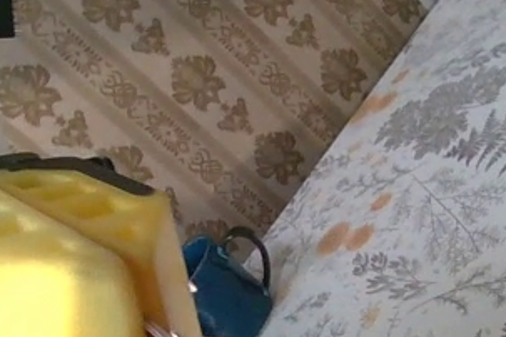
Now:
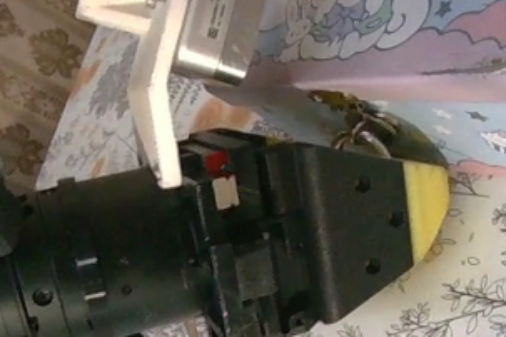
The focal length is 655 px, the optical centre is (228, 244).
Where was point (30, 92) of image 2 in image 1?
[308, 105]
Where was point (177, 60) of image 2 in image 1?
moved
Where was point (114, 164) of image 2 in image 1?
[405, 204]
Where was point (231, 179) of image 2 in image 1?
out of view
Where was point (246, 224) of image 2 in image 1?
out of view
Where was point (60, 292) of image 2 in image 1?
moved
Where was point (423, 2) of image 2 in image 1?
out of view
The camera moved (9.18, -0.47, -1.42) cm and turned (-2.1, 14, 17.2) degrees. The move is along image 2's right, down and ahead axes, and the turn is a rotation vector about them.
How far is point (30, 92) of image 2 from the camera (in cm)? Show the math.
Match in image 1: (308, 105)
Lens distortion: small
Without the rotation = (308, 105) rotated by (2.1, -14, -17.2) degrees = (100, 85)
Parallax in x = 100 - 30 = 70 px
Pixels from centre = 100 - 228 = -128 px
Depth = (focal length × move right - pixels from centre × move ahead) / parallax = (655 × 9.18 - (-128) × (-1.42)) / 70 = (6012.9 - 181.76) / 70 = 5831.14 / 70 = 83.3 cm
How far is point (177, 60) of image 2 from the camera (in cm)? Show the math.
Match in image 1: it moved, so can't triangulate
Depth ≈ 19.4 cm
